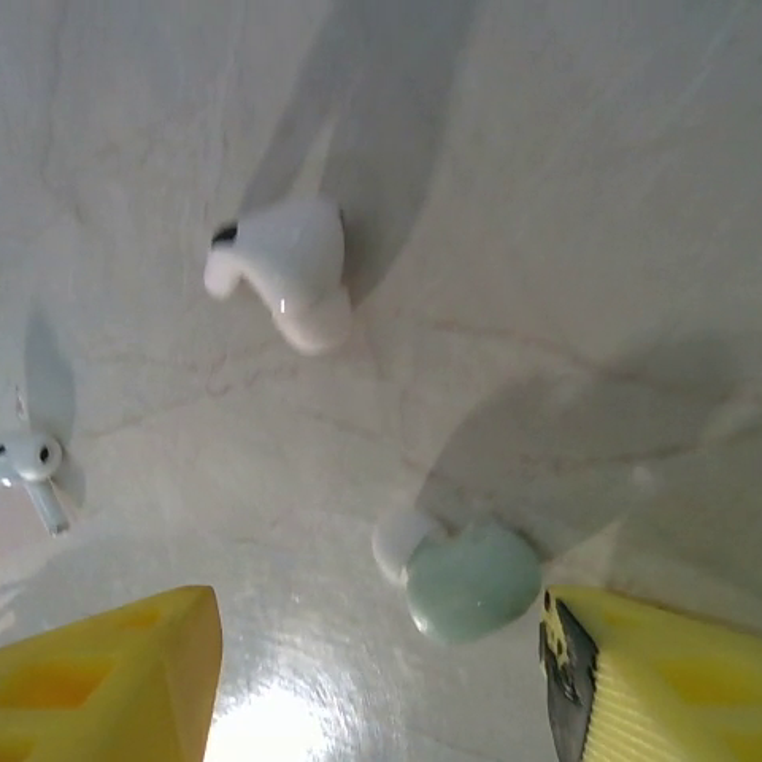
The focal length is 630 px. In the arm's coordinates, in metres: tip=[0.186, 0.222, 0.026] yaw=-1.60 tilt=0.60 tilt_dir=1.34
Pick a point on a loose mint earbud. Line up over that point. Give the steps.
Loose mint earbud: at (472, 583)
Where the gripper would land: (413, 582)
Gap right in the image ~ 0.010 m
Gap up in the image ~ 0.003 m
Image right, in the arm's axes = (cos(yaw), sin(yaw)) = (cos(-1.60), sin(-1.60)) = (-0.029, -1.000)
Image up, in the arm's axes = (-sin(yaw), cos(yaw)) = (1.000, -0.029)
Move = gap right * image right + gap up * image up = 0.010 * (-0.029, -1.000) + 0.003 * (1.000, -0.029) = (0.003, -0.010) m
Target = tip + move = (0.186, 0.222) + (0.003, -0.010) = (0.189, 0.212) m
Distance to move = sqrt(0.003**2 + (-0.010)**2) = 0.010 m
Already lined up (within 0.02 m)? 0.010 < 0.02, so yes
